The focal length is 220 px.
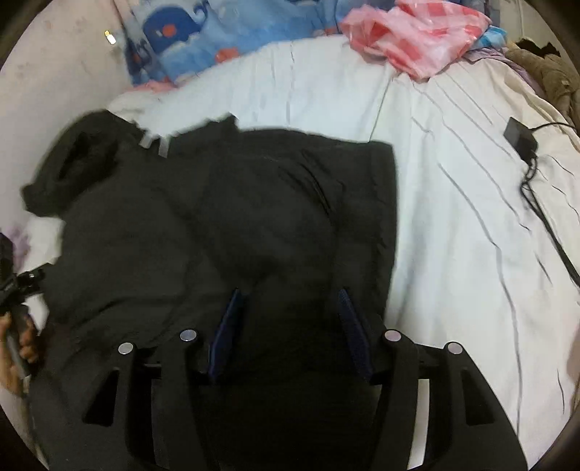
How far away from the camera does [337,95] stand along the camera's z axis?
28.7 cm

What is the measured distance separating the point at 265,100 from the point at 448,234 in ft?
1.134

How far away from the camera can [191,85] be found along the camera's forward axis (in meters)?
0.539

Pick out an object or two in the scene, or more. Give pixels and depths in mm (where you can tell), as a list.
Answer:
- black jacket (225,225)
- white bed (453,225): 143 mm
- blue patterned quilt (203,44)
- black adapter (519,135)
- pink bag (417,40)

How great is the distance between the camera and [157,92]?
63.6cm

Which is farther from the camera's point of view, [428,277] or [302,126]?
[302,126]

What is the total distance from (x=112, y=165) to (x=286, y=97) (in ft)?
1.732

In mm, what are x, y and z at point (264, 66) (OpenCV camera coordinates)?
(-54, -393, 417)

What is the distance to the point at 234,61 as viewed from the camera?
51.2 centimetres

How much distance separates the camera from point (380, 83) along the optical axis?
0.919 ft

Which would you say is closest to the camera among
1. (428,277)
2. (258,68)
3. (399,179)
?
(428,277)

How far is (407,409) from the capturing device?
1.46 inches

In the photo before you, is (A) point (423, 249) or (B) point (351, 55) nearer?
(A) point (423, 249)

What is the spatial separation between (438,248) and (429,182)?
6.8 centimetres

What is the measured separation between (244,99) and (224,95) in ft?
0.279

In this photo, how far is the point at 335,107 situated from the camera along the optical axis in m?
0.272

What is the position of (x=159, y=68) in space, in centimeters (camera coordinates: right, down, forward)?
(-47.3, -61.0, 55.4)

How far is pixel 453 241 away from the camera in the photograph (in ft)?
0.449
